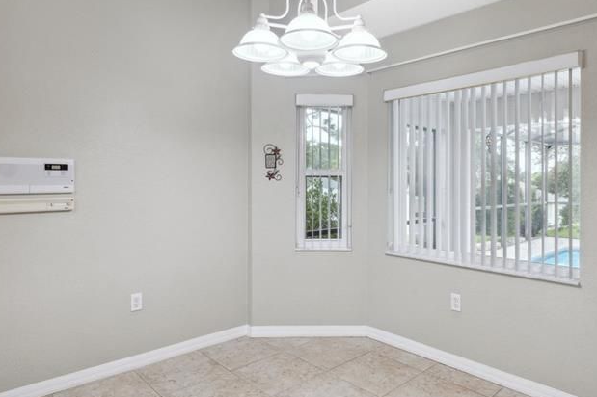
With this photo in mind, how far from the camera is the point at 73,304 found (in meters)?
2.94

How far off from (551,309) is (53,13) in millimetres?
3605

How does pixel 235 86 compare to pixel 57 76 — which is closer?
pixel 57 76

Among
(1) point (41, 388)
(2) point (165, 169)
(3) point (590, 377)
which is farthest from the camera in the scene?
(2) point (165, 169)

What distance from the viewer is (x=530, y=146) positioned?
2.61 m

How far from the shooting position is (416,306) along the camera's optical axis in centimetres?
331

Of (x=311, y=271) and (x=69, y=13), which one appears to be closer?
(x=69, y=13)

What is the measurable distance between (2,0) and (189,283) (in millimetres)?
2213

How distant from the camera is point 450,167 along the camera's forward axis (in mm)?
3109

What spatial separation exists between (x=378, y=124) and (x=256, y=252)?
151 centimetres

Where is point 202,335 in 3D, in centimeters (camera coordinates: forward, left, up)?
(356, 76, -110)

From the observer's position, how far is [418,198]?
10.9 ft

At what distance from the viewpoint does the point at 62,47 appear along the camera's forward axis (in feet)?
9.28

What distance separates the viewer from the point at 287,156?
3.67m

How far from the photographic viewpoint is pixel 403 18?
10.1ft

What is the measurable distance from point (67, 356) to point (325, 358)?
5.68 feet

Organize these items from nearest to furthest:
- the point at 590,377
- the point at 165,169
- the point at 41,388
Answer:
the point at 590,377 → the point at 41,388 → the point at 165,169

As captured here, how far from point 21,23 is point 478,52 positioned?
2914 millimetres

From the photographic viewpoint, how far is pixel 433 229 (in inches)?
127

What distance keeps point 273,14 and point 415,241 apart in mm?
2251

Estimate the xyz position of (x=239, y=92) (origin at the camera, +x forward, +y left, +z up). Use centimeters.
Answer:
(367, 48, 92)

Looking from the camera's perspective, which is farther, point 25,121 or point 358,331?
point 358,331

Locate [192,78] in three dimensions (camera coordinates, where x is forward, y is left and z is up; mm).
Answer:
(3418, 820, 954)
